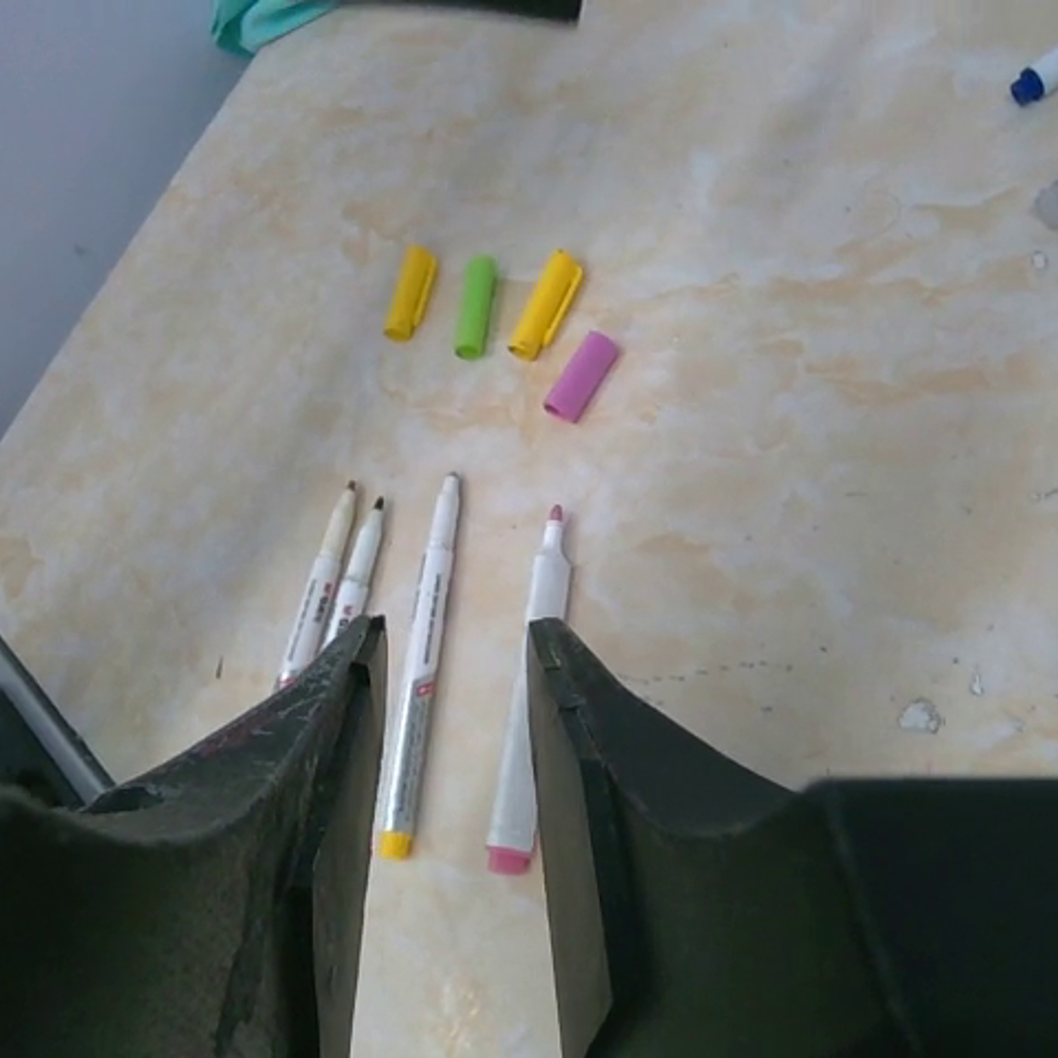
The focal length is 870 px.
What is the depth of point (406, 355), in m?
0.352
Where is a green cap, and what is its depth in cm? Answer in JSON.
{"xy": [472, 329], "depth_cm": 32.7}
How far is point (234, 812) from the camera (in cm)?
7.4
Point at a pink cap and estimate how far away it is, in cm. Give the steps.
Position in the image: (596, 353)
Edge pixels: (558, 415), (605, 339)
Size in pixels = √((605 - 558)² + (415 - 339)²) = 89 px
Physical size ≈ 3.1 cm
Distance from the camera = focal length × physical size / size in pixels = 870 × 3.1 / 89 = 30.3 cm
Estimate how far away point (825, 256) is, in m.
0.267
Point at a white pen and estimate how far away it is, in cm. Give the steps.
Position in the image: (428, 618)
Edge pixels: (390, 858), (444, 481)
Size in pixels = √((444 - 390)² + (858 - 481)²) = 381 px
Physical size ≈ 12.6 cm
Distance from the camera = focal length × physical size / size in pixels = 870 × 12.6 / 381 = 28.8 cm
